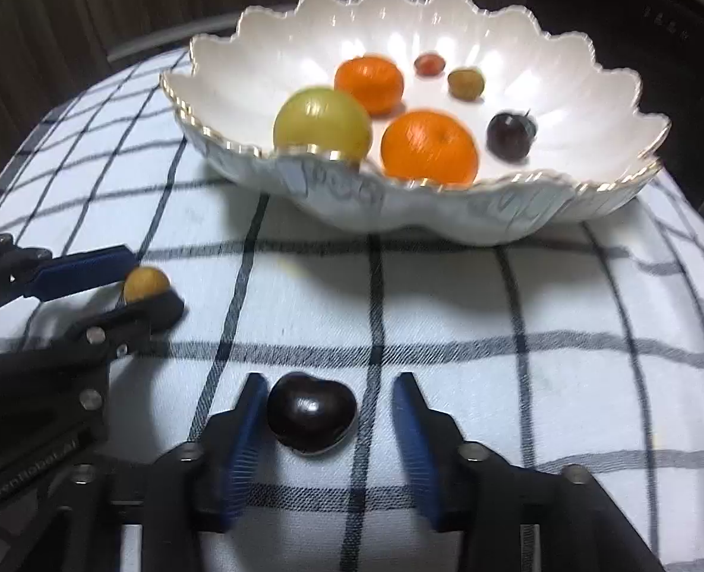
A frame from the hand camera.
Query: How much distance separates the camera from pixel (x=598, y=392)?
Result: ~4.8 inches
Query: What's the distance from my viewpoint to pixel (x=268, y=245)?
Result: ~6.7 inches
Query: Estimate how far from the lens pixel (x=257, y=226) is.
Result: ~7.0 inches
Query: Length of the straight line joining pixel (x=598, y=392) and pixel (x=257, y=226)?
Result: ~6.9 inches
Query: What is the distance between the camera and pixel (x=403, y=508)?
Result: ~4.1 inches
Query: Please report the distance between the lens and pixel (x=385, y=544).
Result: ~3.8 inches
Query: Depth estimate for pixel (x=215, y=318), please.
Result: ~5.8 inches
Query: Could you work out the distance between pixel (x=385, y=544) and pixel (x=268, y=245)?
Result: ~5.4 inches
